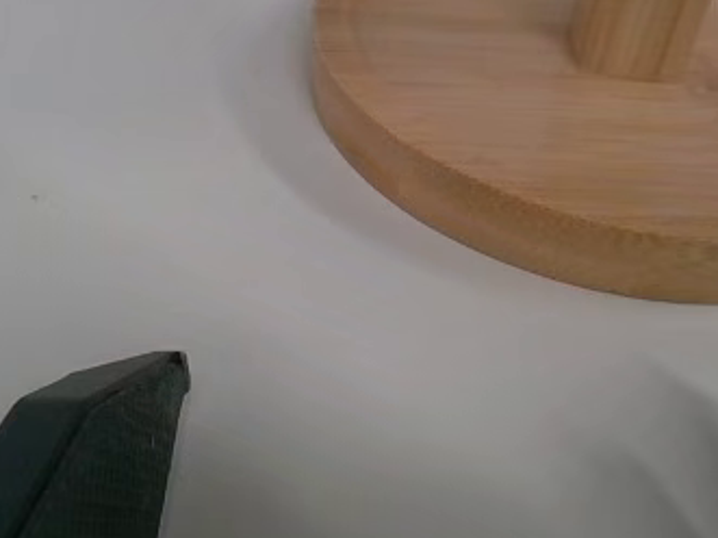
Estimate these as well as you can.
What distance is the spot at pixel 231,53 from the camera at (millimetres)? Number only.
192
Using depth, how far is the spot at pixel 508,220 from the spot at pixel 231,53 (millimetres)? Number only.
82
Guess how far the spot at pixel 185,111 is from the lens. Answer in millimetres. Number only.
175
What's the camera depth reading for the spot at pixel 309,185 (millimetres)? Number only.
159
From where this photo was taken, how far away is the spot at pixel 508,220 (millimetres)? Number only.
143
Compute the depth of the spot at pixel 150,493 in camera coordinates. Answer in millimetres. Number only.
88
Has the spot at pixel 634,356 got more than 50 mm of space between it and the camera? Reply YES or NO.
YES
